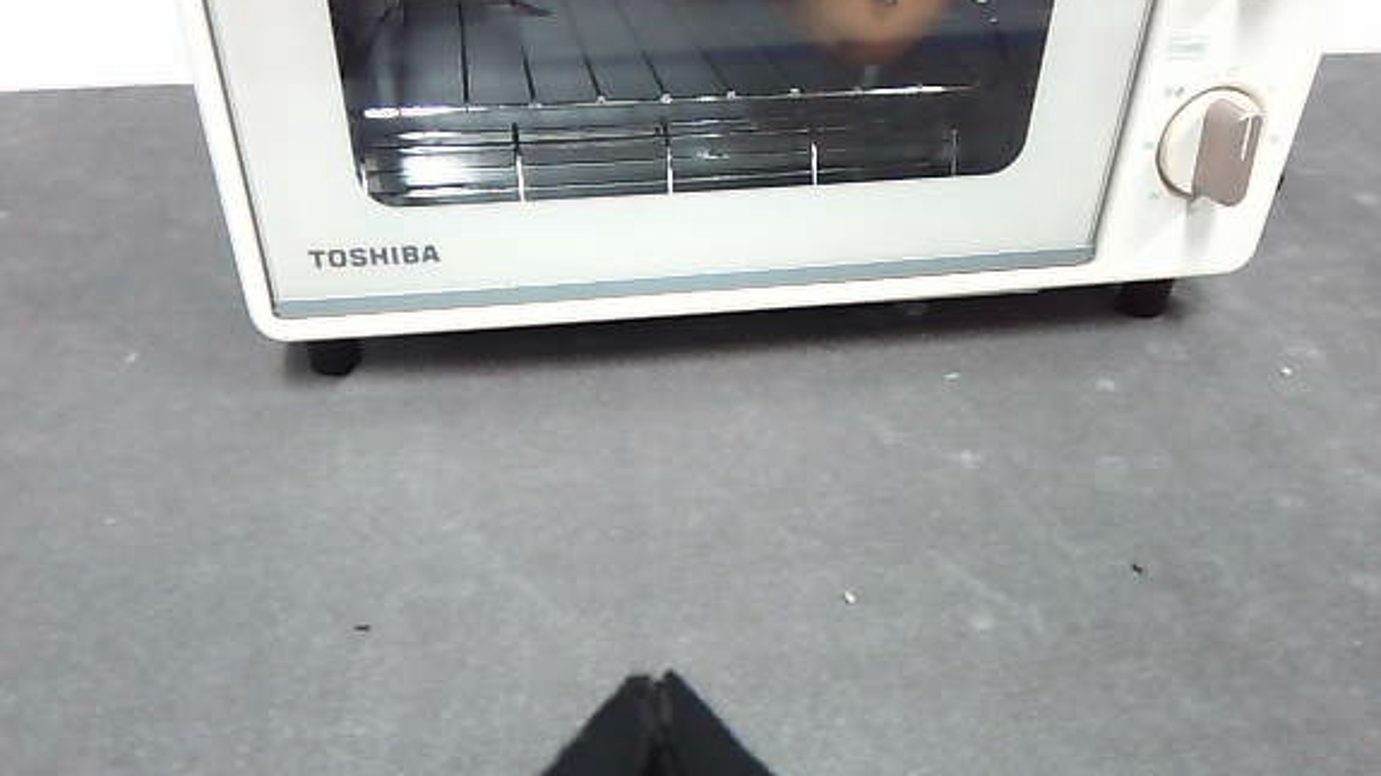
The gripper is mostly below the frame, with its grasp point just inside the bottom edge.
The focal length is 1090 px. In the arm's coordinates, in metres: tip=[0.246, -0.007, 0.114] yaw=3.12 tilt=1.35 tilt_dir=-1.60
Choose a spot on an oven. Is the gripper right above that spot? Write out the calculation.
Oven: pixel (481, 116)
Spot straight below the gripper: below the image
Gap right in the image ≈ -0.054 m
Gap up in the image ≈ 0.261 m
Image right, in the arm's axes = (cos(yaw), sin(yaw)) = (cos(3.12), sin(3.12)) = (-1.000, 0.022)
Image up, in the arm's axes = (-sin(yaw), cos(yaw)) = (-0.022, -1.000)
Move = gap right · image right + gap up · image up = -0.054 · (-1.000, 0.022) + 0.261 · (-0.022, -1.000) = (0.048, -0.262) m
New position = tip + move = (0.246, -0.007) + (0.048, -0.262) = (0.294, -0.269) m
Distance to move = √(0.048² + (-0.262)²) = 0.266 m
Lined up (within 0.02 m)? 0.266 ≥ 0.02, so no
